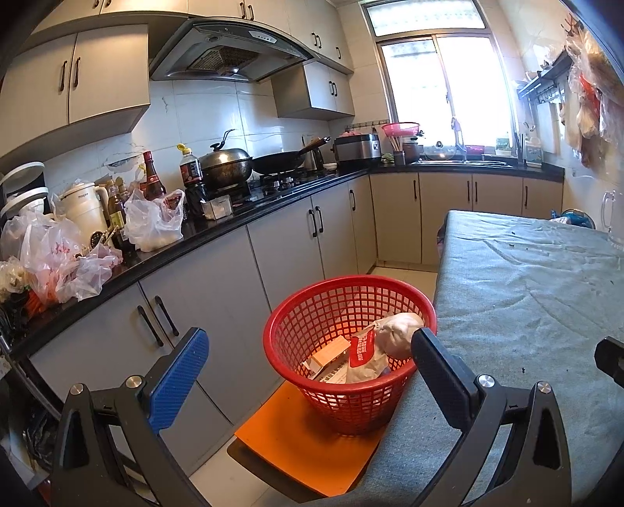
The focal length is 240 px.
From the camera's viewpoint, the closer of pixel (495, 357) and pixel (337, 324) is pixel (495, 357).
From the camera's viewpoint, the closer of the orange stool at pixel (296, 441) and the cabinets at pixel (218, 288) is the orange stool.
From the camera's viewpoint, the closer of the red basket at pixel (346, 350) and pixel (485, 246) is the red basket at pixel (346, 350).
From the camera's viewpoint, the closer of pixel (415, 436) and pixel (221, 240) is pixel (415, 436).
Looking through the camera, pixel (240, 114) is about 125.3 cm away.
